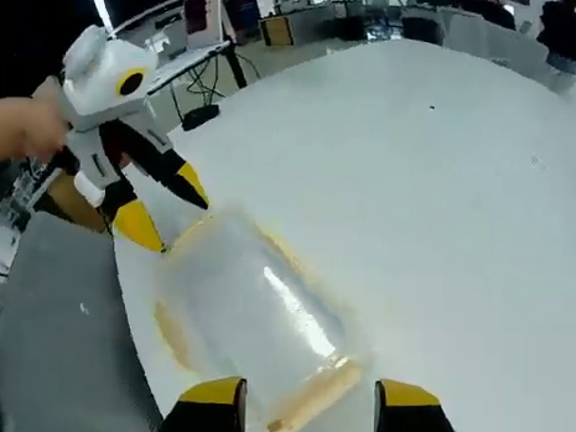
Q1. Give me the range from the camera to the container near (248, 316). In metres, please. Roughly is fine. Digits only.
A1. 0.24

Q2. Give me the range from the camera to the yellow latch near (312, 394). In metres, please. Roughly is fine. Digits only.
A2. 0.16

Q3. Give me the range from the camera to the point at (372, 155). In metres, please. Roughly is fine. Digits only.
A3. 0.34

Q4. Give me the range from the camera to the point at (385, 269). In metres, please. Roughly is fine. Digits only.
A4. 0.23

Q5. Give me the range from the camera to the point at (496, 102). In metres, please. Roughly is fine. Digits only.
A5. 0.39

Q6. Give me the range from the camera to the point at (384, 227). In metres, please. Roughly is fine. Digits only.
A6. 0.26

